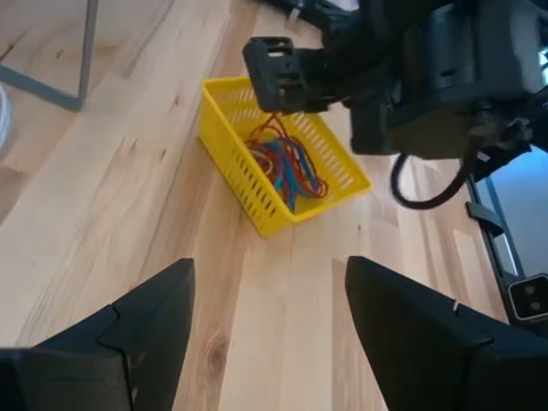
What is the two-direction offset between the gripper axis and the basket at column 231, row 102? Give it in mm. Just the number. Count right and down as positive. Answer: -22, -31
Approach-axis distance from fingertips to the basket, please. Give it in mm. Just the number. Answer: 267
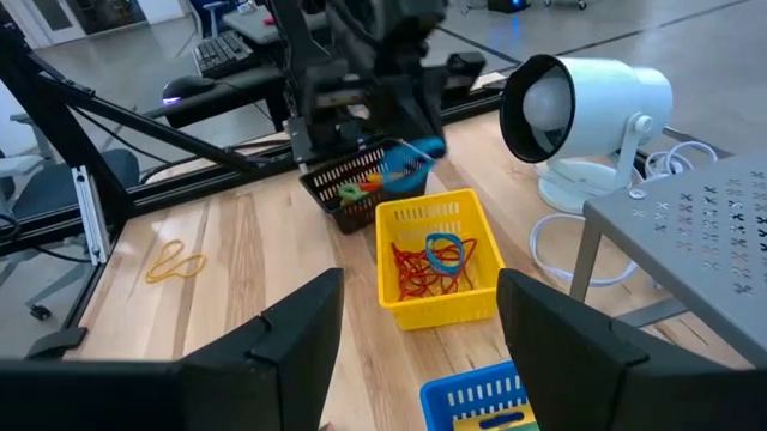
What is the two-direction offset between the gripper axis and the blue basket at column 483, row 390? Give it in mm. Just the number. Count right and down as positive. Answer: 61, 158
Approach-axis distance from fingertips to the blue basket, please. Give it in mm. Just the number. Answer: 119
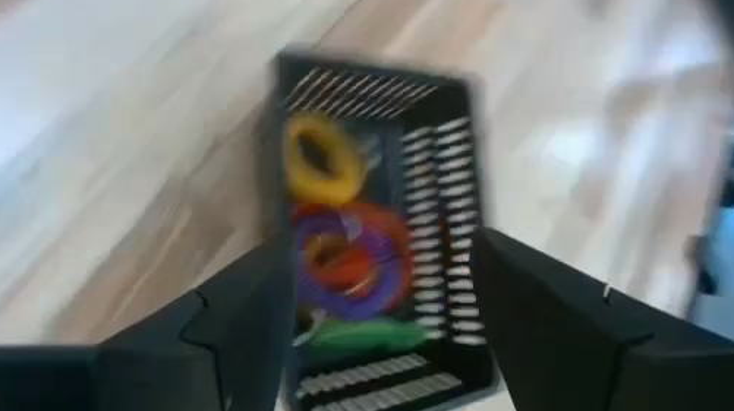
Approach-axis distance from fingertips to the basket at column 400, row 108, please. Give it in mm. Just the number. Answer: 157
